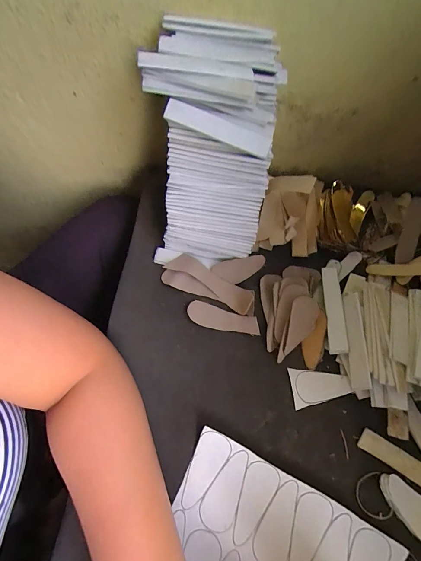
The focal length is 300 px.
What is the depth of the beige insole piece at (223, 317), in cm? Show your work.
Opposite edges: (186, 309), (259, 331)
Real size ≈ 9.0 cm
Size in the image = √((259 − 186)² + (331 − 309)²) = 76 px
Distance = focal length × real size / size in the image = 300 × 9.0 / 76 = 35.5 cm
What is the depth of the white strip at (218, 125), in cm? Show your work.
Opposite edges: (164, 109), (271, 147)
Real size ≈ 11.2 cm
Size in the image = √((271 − 164)² + (147 − 109)²) = 114 px
Distance = focal length × real size / size in the image = 300 × 11.2 / 114 = 29.5 cm
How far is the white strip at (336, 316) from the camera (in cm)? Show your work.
Opposite edges: (329, 266), (339, 354)
Real size ≈ 10.6 cm
Size in the image = √((339 − 329)² + (354 − 266)²) = 89 px
Distance = focal length × real size / size in the image = 300 × 10.6 / 89 = 35.7 cm
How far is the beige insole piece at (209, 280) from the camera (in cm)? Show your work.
Opposite edges: (167, 263), (249, 312)
Real size ≈ 11.9 cm
Size in the image = √((249 − 167)² + (312 − 263)²) = 96 px
Distance = focal length × real size / size in the image = 300 × 11.9 / 96 = 37.2 cm
